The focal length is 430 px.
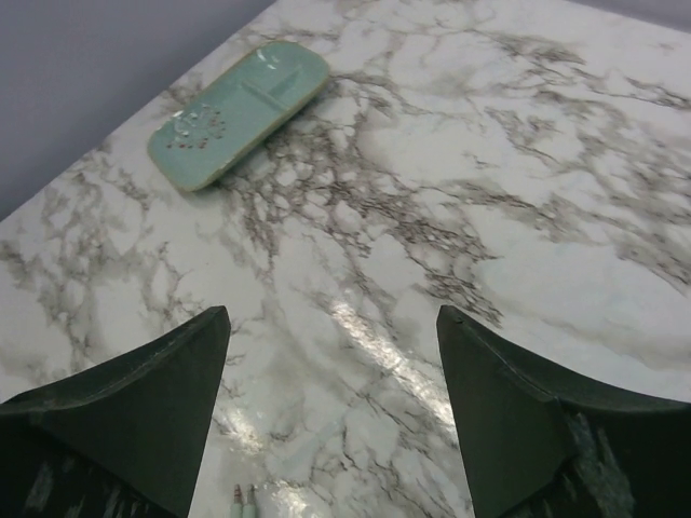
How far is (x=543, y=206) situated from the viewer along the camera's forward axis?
34.2cm

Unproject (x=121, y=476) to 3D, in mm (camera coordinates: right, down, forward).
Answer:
(-43, 41, 79)

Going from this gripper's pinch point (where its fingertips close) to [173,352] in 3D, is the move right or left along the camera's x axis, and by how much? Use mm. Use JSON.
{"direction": "left", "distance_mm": 37}

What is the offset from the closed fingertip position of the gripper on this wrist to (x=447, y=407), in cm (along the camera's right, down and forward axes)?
(7.4, 8.1, 14.2)

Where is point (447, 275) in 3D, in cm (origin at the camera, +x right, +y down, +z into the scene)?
(7.9, 1.2, 33.8)

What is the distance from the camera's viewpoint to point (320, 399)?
320 mm

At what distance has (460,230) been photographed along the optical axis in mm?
354

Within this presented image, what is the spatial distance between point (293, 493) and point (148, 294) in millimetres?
242

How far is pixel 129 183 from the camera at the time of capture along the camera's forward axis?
0.515m

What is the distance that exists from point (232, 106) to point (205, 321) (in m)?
0.444

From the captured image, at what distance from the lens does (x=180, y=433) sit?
0.106m

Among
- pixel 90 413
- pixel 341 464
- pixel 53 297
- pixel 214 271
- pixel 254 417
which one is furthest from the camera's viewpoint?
pixel 53 297

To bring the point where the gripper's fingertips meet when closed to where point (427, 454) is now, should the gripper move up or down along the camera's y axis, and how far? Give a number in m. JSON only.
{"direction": "down", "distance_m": 0.109}

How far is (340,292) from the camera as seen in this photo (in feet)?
1.175

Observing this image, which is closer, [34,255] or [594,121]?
[594,121]

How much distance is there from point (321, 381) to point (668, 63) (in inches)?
16.15

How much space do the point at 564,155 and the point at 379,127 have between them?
0.582ft

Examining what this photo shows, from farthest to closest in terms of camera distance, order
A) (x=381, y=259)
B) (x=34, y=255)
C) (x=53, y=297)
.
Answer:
(x=34, y=255), (x=53, y=297), (x=381, y=259)

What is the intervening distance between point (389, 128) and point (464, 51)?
127 mm

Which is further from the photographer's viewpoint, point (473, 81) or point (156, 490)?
point (473, 81)

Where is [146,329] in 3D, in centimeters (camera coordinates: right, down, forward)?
(-19.2, 6.5, 40.0)

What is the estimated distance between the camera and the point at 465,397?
11.5 cm

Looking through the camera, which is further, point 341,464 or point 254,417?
point 254,417

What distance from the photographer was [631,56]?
388mm

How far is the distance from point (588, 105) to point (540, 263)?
16.8cm

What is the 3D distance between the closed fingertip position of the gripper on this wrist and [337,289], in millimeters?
212

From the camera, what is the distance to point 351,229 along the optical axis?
386 millimetres
